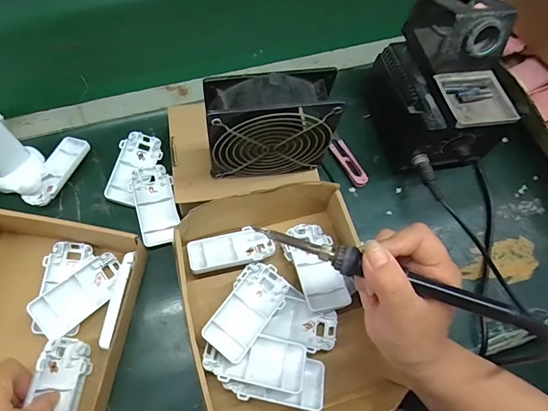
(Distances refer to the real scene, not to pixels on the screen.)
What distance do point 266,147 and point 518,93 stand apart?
0.37m

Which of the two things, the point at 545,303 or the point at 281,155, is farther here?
the point at 545,303

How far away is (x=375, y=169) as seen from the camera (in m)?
0.50

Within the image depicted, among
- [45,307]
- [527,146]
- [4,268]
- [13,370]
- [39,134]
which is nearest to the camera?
[13,370]

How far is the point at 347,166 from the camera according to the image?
1.613 feet

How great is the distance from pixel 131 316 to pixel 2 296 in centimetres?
15.1

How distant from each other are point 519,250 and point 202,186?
0.38 metres

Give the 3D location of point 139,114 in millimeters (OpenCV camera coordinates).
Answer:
(-180, -121, 474)

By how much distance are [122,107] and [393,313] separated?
405 mm

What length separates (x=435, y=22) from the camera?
0.50 meters

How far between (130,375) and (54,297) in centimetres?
10.8

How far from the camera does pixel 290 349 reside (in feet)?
1.20

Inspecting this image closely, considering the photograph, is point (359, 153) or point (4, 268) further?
point (359, 153)

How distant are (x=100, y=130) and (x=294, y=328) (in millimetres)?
341

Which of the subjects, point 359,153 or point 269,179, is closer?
point 269,179

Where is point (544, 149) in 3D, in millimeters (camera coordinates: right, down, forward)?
(349, -74, 530)

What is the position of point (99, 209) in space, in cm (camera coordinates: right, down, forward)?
(-21.0, 0.5, 42.4)

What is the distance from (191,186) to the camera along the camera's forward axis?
1.323 feet

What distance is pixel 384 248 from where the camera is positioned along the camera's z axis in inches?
10.92

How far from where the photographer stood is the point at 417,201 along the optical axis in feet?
1.61

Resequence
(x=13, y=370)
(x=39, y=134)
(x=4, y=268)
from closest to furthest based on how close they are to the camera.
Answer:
(x=13, y=370)
(x=4, y=268)
(x=39, y=134)

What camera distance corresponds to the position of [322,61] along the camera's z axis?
1.867 ft

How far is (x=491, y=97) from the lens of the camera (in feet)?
1.43
